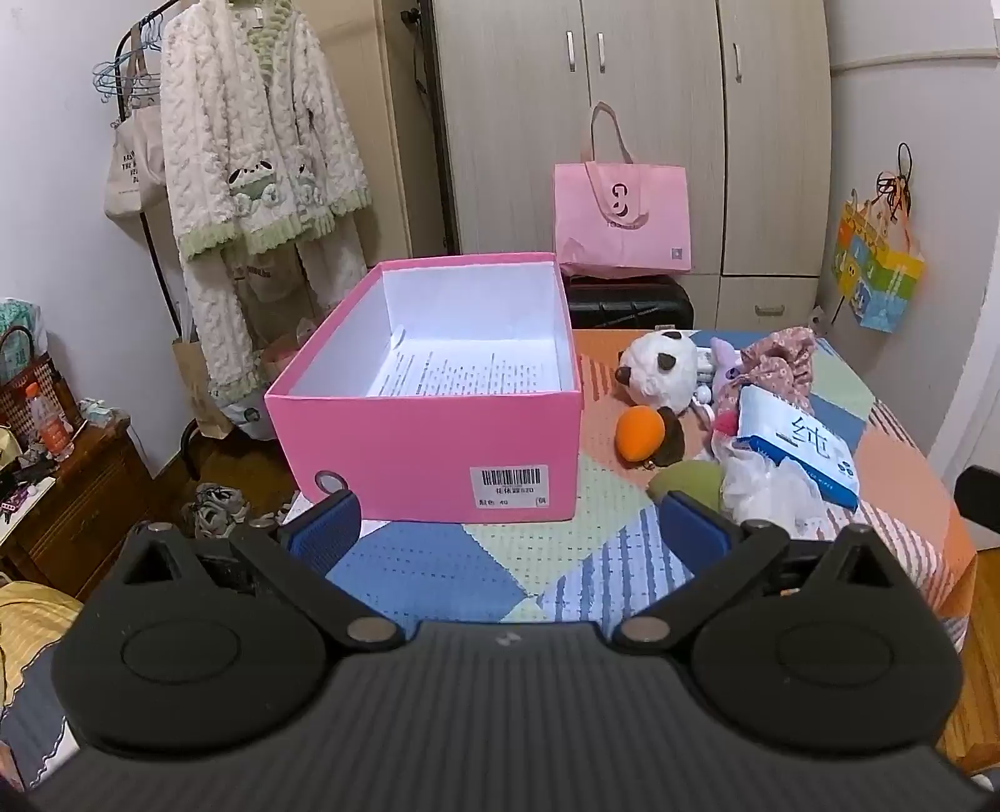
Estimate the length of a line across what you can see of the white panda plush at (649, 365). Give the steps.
Real size ~ 7.2 cm
Endpoints: (619, 358), (696, 377)
Apparent size = sqrt((696 - 619)**2 + (377 - 358)**2) = 79 px
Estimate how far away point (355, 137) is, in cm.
110.2
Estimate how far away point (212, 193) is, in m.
0.697
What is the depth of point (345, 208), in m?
1.050
